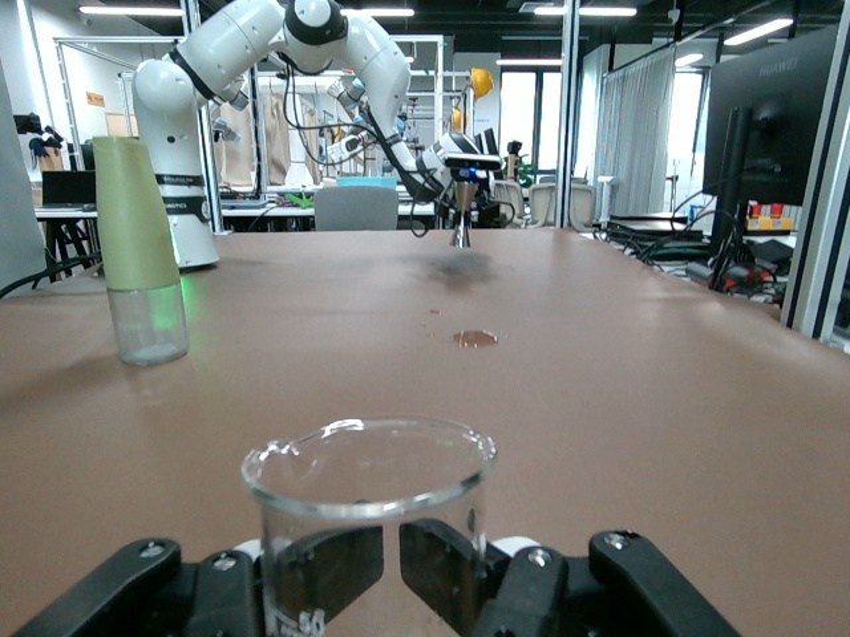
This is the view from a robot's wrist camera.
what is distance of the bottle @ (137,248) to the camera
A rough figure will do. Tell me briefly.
526 millimeters or so.
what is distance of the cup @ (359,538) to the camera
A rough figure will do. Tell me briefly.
97 millimeters or so.
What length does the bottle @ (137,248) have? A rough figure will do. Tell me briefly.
234 millimeters, roughly.
